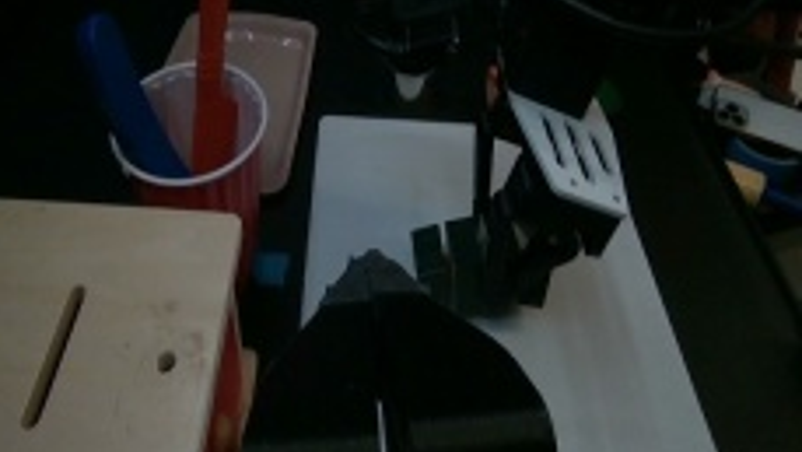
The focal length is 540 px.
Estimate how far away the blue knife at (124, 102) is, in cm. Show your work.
Physical size ≈ 1.8 cm
Edge pixels: (106, 112), (140, 95)
Apparent size = √((140 - 106)² + (112 - 95)²) = 38 px
Depth = focal length × physical size / apparent size = 540 × 1.8 / 38 = 25.6 cm
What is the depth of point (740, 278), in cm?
39.0
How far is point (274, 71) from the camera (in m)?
0.526
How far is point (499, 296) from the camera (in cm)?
34.5
